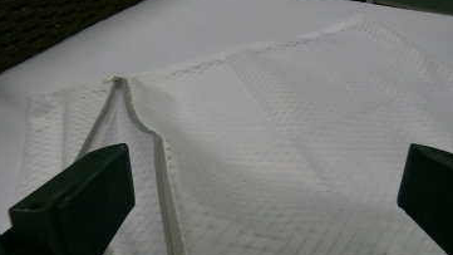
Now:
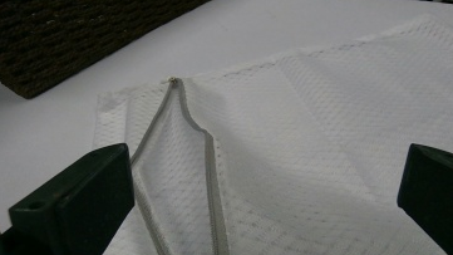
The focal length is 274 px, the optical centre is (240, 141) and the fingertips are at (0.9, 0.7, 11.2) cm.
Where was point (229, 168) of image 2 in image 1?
[181, 170]
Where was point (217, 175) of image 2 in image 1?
[169, 178]
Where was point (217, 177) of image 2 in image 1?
[169, 180]
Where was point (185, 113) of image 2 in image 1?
[131, 114]
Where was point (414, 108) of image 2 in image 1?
[356, 101]
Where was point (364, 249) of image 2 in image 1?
[319, 239]
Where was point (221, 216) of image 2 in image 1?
[175, 221]
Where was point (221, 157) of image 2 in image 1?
[172, 159]
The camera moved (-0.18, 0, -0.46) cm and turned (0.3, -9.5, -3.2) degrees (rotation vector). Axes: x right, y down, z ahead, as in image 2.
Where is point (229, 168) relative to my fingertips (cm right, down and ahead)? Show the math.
Match in image 1: (181, 170)
Lens distortion: small
Corrected for the turn = (181, 170) rotated by (-0.3, 9.5, 3.2) degrees = (226, 169)
Disparity in x = 226 - 229 = -3 px, too small to triangulate
Estimated depth ≈ 19.5 cm
Right of the camera = (x - centre x) * depth / focal length = (229 - 240) * 19.5 / 274 = -0.8 cm
Down from the camera = (y - centre y) * depth / focal length = (168 - 141) * 19.5 / 274 = 1.9 cm
Offset = (right, down, depth) - fingertips = (-0.8, 1.9, 19.5) - (0.9, 0.7, 11.2) = (-1.7, 1.2, 8.3) cm
Between the fingers? no
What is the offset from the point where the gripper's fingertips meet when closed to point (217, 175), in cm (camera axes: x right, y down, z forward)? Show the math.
Match in image 1: (169, 178)
Lens distortion: small
Corrected for the turn = (169, 178) rotated by (-0.3, 9.5, 3.2) degrees = (214, 176)
Disparity in x = 214 - 217 = -3 px, too small to triangulate
Estimated depth ≈ 19.2 cm
Right of the camera = (x - centre x) * depth / focal length = (217 - 240) * 19.2 / 274 = -1.6 cm
Down from the camera = (y - centre y) * depth / focal length = (175 - 141) * 19.2 / 274 = 2.4 cm
Offset = (right, down, depth) - fingertips = (-1.6, 2.4, 19.2) - (0.9, 0.7, 11.2) = (-2.5, 1.7, 8.0) cm
Between the fingers? no
